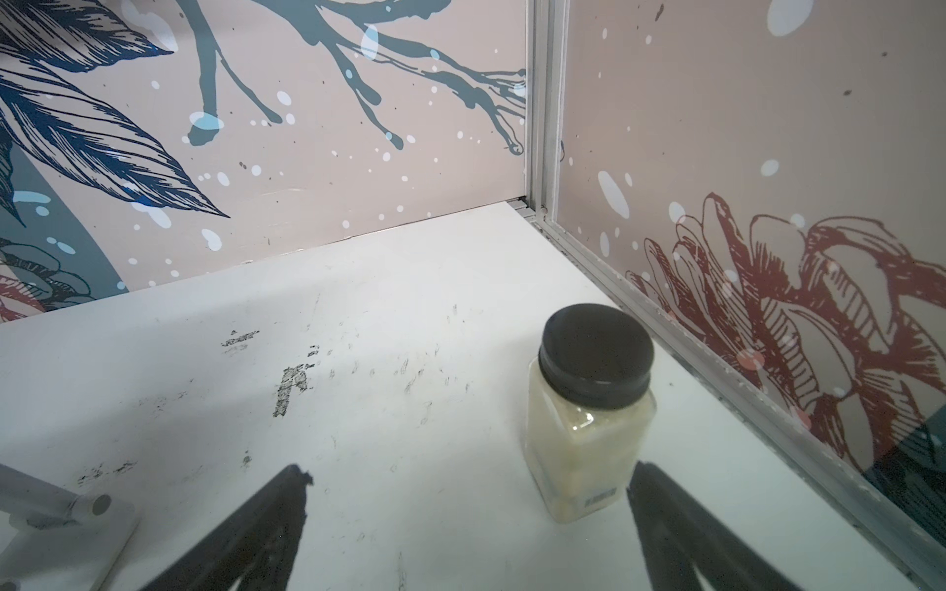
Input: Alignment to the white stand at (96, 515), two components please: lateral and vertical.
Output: left by 8.0 inches, then down by 3.9 inches
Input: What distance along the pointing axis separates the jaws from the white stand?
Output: approximately 2.0 inches
